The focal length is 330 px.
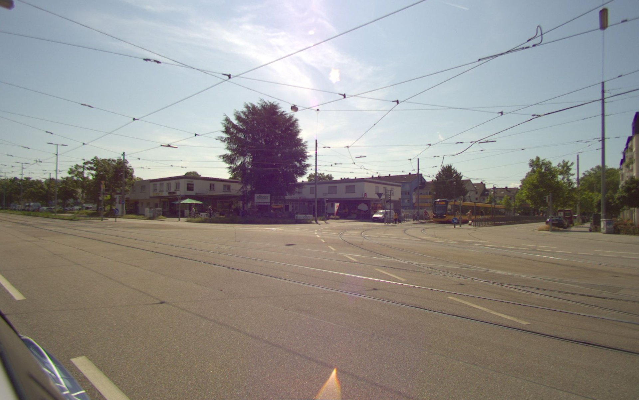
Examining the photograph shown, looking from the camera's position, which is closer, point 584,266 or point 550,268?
point 550,268

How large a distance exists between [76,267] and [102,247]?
18.2ft

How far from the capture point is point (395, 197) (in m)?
66.7

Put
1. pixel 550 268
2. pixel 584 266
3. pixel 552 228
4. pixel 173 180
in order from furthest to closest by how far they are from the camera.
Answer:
1. pixel 173 180
2. pixel 552 228
3. pixel 584 266
4. pixel 550 268

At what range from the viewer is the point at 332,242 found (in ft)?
55.0

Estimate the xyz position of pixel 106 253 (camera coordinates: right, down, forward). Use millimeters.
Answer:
(-6961, 1788, 11131)

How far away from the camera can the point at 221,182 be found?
61646mm

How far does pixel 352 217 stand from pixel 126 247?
168 ft

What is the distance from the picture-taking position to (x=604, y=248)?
16752mm

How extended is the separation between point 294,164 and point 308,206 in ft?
71.8

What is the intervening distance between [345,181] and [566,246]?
54048mm

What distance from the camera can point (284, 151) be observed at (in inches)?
1967

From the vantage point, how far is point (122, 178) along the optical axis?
2409 inches

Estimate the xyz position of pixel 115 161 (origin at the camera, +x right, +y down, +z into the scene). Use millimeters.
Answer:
(-40480, -7301, 67499)

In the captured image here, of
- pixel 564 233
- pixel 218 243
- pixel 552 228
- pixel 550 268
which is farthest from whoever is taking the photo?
pixel 552 228

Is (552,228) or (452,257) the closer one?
(452,257)

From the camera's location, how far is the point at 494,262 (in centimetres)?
1056

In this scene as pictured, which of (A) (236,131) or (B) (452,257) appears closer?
(B) (452,257)

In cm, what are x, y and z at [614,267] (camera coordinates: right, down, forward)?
(900, 200, 996)

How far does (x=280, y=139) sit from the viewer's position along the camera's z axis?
2036 inches

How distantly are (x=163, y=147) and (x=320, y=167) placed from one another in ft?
72.7

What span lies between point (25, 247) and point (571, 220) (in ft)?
198

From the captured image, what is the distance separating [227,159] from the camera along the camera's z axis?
2060 inches
